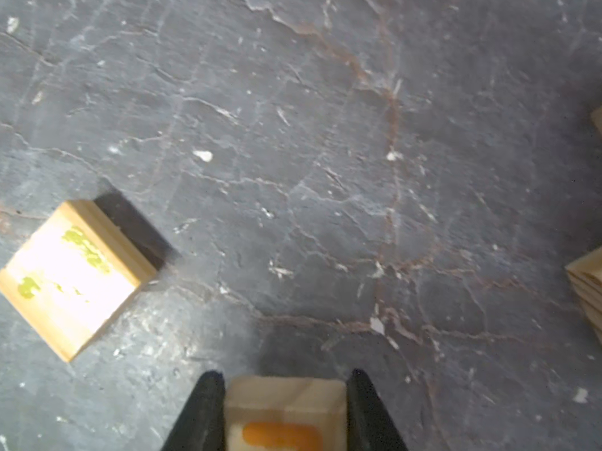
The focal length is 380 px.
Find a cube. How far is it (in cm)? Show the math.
Pixel: (78, 268)
Opposite edges: (32, 235), (113, 316)
Size in pixels = sqrt((113 - 32)**2 + (316 - 235)**2) = 115 px
Physical size ~ 3.0 cm
Distance from the camera = focal length * physical size / size in pixels = 380 * 3.0 / 115 = 9.9 cm
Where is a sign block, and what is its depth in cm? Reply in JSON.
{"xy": [286, 417], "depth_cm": 8.0}
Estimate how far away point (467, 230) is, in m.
0.116
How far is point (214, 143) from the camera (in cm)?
11.7
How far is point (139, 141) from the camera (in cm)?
11.8
